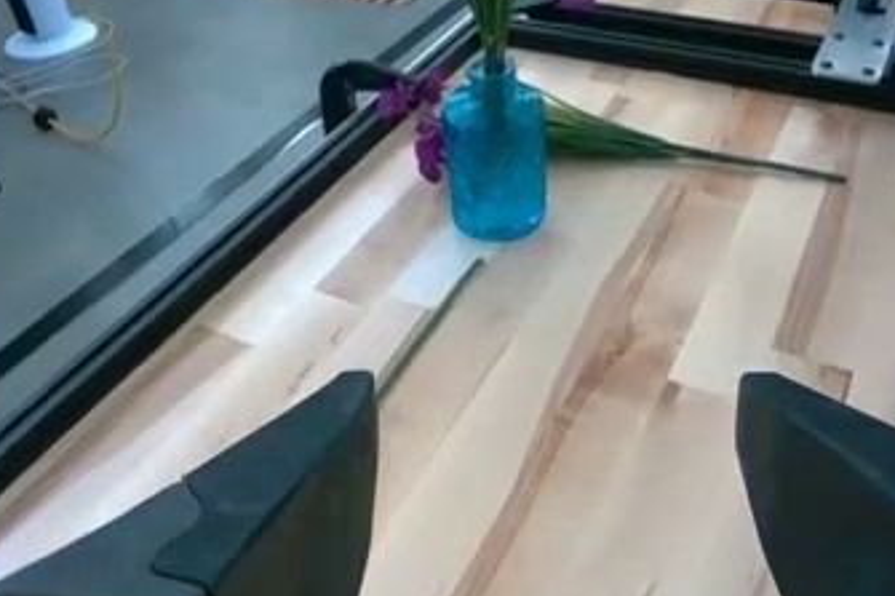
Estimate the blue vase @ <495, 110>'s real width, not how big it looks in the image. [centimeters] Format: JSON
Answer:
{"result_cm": 6.3}
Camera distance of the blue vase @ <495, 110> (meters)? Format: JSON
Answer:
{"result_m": 0.517}
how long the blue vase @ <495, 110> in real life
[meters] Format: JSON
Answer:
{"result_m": 0.107}
